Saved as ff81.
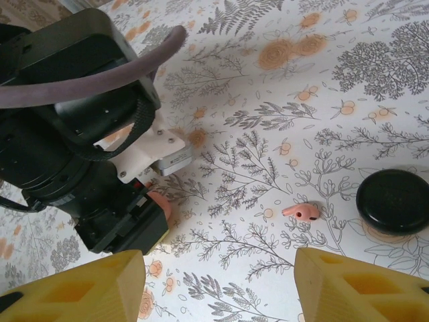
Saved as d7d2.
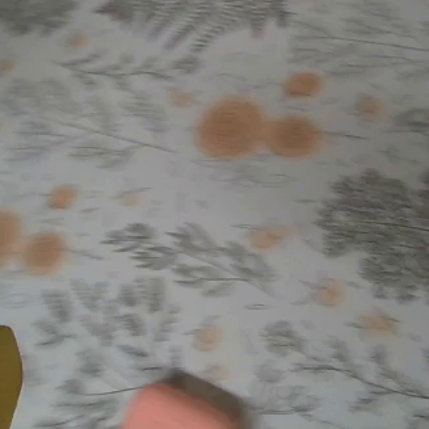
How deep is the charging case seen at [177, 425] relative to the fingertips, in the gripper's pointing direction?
Around 0.096 metres.
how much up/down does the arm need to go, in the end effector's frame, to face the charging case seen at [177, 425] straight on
Down 0.150 metres.
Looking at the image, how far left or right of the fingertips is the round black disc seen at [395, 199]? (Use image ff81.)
Right 0.128 metres.
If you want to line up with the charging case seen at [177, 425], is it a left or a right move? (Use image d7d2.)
Left.
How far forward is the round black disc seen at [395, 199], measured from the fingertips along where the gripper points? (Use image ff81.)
Around 0.086 metres.
